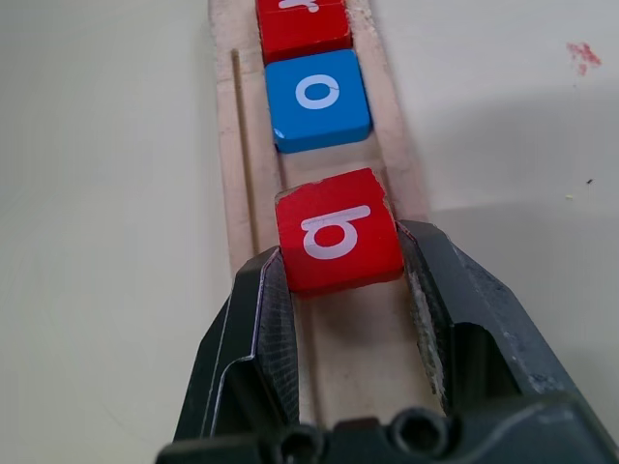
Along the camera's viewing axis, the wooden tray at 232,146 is 4.9 in out.
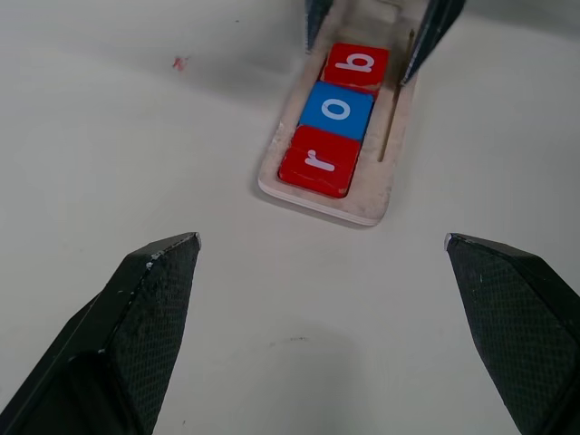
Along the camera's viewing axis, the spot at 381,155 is 6.6 in out.
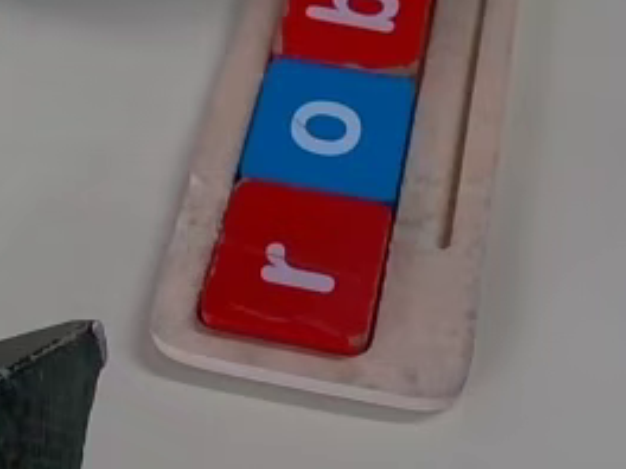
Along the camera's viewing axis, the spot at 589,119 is 8.0 in out.
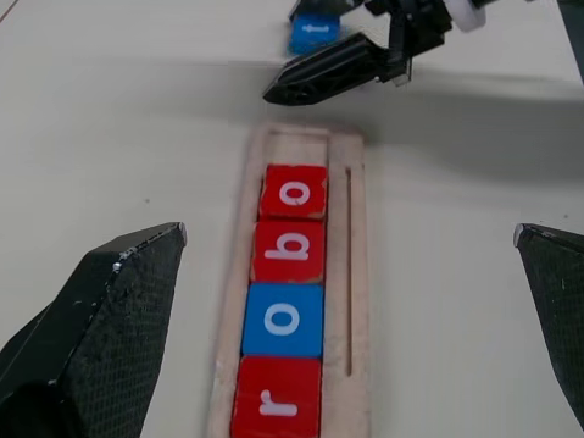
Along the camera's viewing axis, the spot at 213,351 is 7.5 in out.
